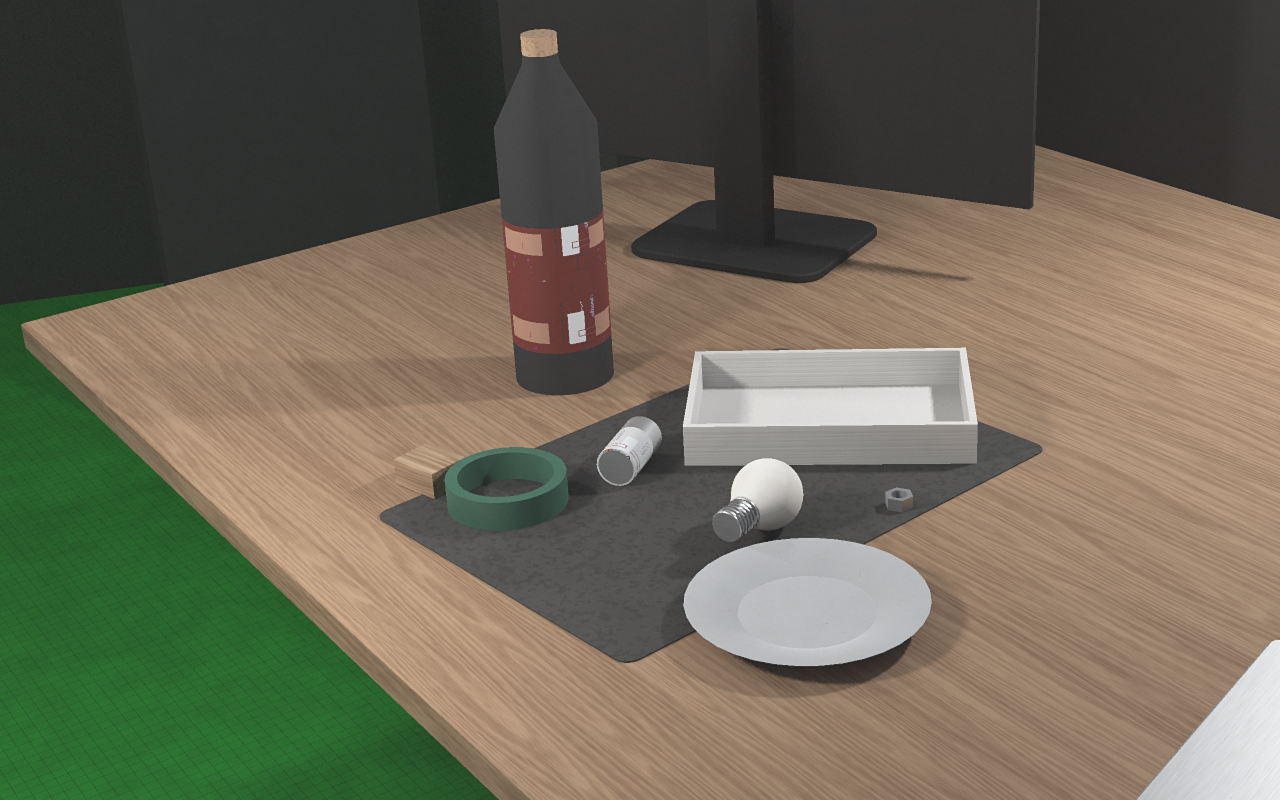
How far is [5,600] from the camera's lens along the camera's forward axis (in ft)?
9.245

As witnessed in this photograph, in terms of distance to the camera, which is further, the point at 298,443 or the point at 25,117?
the point at 25,117

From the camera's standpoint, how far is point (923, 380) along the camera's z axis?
164.5 cm

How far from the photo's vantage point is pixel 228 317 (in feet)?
6.198

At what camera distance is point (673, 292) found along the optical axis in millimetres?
1884

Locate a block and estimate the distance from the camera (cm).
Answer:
(425, 469), 150.8 cm

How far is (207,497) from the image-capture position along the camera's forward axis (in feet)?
5.053

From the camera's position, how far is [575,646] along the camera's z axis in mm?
1304

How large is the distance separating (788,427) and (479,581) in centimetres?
28.8

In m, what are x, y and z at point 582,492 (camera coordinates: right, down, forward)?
(-0.045, 0.073, 1.506)

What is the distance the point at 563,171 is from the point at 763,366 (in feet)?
0.796

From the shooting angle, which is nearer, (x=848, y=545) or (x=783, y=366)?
(x=848, y=545)

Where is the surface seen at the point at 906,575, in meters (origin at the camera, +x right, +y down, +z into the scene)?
(0.187, 0.123, 1.337)

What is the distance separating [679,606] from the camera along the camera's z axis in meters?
1.341

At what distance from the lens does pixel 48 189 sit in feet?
12.646

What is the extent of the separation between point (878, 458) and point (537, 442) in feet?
0.937

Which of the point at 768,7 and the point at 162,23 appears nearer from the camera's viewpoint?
the point at 768,7

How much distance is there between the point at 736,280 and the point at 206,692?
1075 mm
